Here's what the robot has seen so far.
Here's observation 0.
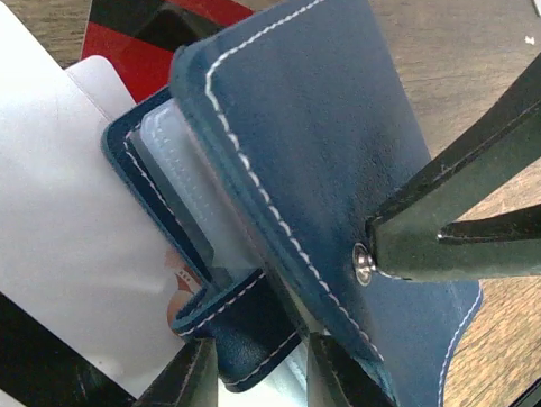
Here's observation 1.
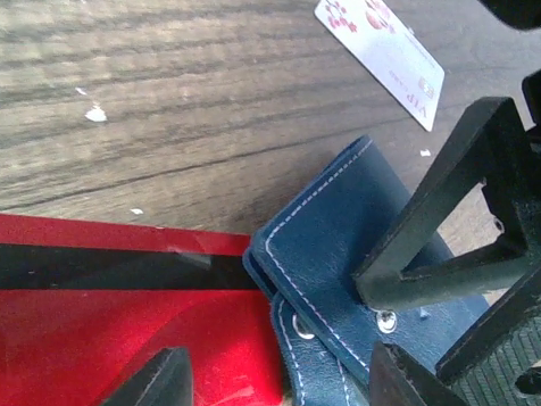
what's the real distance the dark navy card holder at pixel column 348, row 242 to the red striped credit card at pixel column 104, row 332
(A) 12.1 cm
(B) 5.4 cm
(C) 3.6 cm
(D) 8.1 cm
D
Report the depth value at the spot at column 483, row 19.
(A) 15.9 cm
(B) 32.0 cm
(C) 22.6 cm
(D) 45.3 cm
B
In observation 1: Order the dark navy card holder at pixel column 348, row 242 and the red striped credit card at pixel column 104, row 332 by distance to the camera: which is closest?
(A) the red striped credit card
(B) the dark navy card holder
A
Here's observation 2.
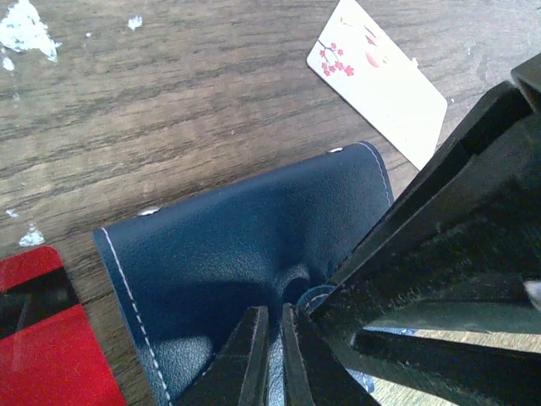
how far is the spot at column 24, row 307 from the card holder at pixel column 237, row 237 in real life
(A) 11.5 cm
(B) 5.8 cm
B
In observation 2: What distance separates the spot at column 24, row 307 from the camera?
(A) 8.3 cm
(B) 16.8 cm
A
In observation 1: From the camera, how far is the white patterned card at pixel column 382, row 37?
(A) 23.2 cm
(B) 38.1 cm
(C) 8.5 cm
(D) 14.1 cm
A
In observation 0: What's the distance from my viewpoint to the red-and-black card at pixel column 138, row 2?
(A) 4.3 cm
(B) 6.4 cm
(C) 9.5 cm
C
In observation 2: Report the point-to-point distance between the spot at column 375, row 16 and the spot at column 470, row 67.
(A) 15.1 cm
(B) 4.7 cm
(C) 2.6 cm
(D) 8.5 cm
D
